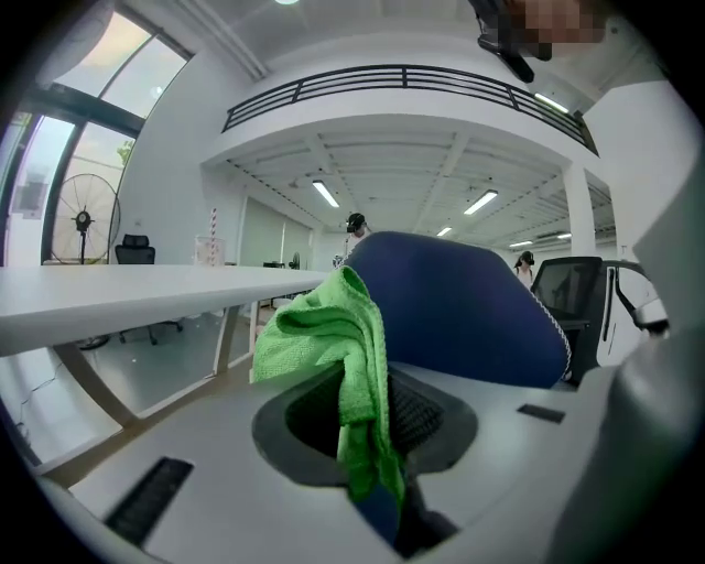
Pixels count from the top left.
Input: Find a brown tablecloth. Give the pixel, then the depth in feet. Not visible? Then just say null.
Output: null
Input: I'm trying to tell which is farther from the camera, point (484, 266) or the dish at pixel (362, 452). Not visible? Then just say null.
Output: null
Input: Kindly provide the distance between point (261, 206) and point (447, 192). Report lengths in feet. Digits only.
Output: 14.3
